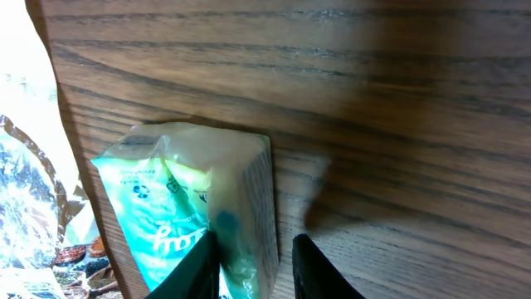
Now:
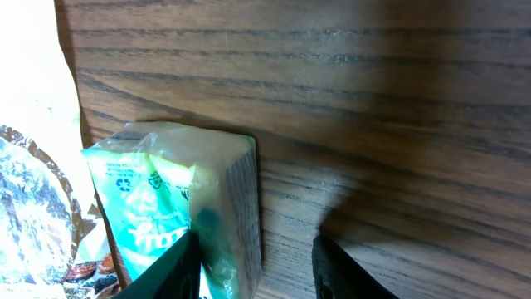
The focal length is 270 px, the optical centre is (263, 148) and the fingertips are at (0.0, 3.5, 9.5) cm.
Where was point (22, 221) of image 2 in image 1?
[5, 204]
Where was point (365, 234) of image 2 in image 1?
[356, 206]
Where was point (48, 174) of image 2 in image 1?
[28, 155]
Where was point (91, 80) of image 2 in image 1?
[66, 53]
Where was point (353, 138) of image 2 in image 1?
[342, 103]
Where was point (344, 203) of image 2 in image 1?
[334, 175]
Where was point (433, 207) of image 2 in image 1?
[425, 173]
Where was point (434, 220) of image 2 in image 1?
[425, 187]
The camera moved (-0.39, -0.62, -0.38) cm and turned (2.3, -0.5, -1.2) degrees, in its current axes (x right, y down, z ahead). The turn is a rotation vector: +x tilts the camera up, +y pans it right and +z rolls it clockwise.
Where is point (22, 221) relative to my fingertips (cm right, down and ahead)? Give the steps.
Same point in image 1: (5, 204)
Lens distortion: small
Corrected for the turn = (5, 204) rotated by (-2.3, 0.5, 1.2) degrees = (6, 209)
Parallax in x = 6 - 22 = -16 px
Pixels from centre = 6 - 263 = -257 px
Depth = (focal length * move right - pixels from centre * move ahead) / parallax = (270 * (-0.39) - (-257) * (-0.38)) / (-16) = (-105.3 - 97.66) / (-16) = -202.96 / (-16) = 12.7 cm
Right of the camera = (x - centre x) * depth / focal length = (22 - 263) * 12.7 / 270 = -11.3 cm
Down from the camera = (y - centre y) * depth / focal length = (221 - 148) * 12.7 / 270 = 3.4 cm
From the fingertips = (right, down, depth) - fingertips = (-11.3, 3.4, 12.7) - (0.0, 3.5, 9.5) = (-11.3, -0.1, 3.2) cm
Between the fingers? no
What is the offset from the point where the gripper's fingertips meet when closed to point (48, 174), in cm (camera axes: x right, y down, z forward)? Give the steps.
Same point in image 1: (28, 155)
Lens distortion: small
Corrected for the turn = (28, 155) rotated by (-2.3, 0.5, 1.2) degrees = (32, 161)
Parallax in x = 32 - 48 = -16 px
Pixels from centre = 32 - 263 = -231 px
Depth = (focal length * move right - pixels from centre * move ahead) / parallax = (270 * (-0.39) - (-231) * (-0.38)) / (-16) = (-105.3 - 87.78) / (-16) = -193.08 / (-16) = 12.1 cm
Right of the camera = (x - centre x) * depth / focal length = (48 - 263) * 12.1 / 270 = -9.6 cm
Down from the camera = (y - centre y) * depth / focal length = (174 - 148) * 12.1 / 270 = 1.2 cm
From the fingertips = (right, down, depth) - fingertips = (-9.6, 1.2, 12.1) - (0.0, 3.5, 9.5) = (-9.6, -2.3, 2.6) cm
Between the fingers? no
